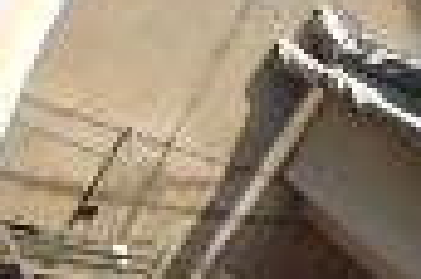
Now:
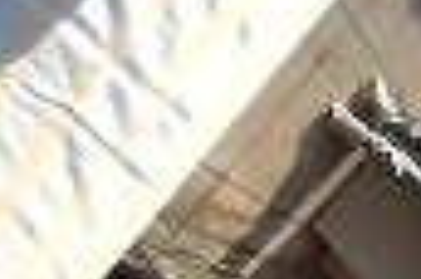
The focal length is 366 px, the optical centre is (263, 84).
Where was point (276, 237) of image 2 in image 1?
[246, 194]
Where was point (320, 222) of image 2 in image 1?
[290, 172]
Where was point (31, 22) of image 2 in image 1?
out of view
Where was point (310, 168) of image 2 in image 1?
[267, 116]
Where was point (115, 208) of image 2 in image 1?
out of view
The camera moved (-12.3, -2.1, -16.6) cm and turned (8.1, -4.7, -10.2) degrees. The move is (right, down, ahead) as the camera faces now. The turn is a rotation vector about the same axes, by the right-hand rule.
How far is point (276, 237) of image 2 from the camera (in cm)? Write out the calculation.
Match in image 1: (246, 194)
Lens distortion: too large to triangulate
Depth by eye ≈ 173.1 cm
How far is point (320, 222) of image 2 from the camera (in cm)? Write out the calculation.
Match in image 1: (290, 172)
Lens distortion: too large to triangulate
Depth by eye ≈ 182.7 cm
